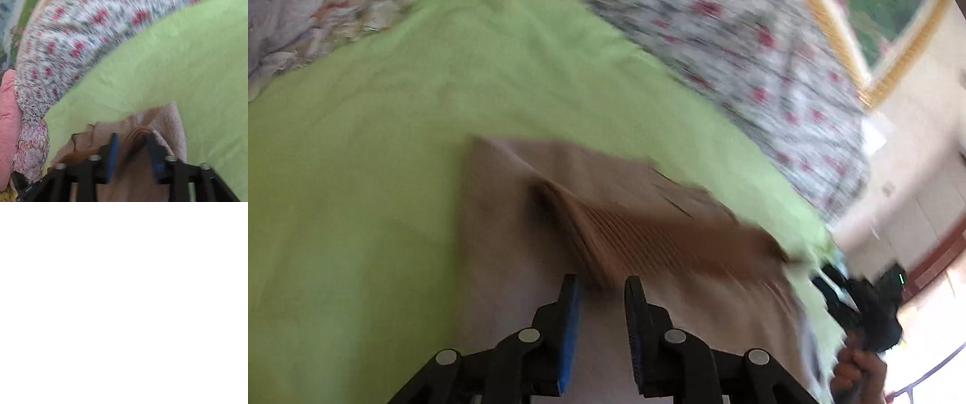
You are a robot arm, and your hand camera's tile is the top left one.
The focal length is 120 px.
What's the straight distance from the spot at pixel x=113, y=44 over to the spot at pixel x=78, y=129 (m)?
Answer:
0.279
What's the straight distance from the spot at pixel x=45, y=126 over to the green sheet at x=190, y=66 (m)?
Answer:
0.729
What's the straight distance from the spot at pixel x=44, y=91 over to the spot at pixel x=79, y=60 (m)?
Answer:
0.281
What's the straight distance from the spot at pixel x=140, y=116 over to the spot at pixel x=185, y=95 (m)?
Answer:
0.079
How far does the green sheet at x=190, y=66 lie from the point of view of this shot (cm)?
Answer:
16.9
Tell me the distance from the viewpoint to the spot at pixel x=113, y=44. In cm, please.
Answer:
29.0
